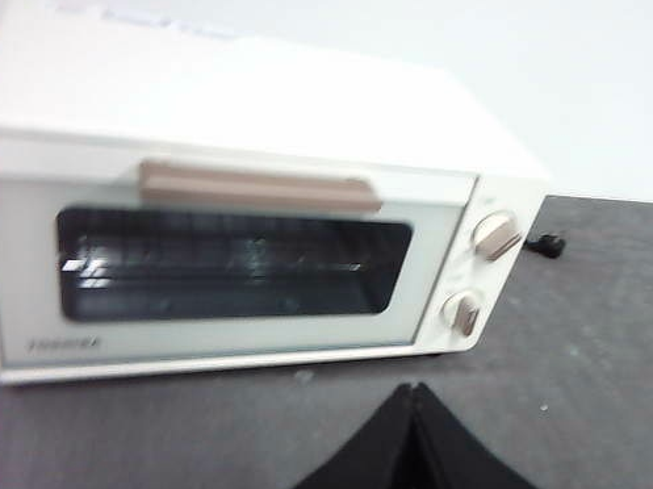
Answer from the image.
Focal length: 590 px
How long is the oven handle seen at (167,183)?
5.2 inches

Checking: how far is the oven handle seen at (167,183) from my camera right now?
12.3 inches

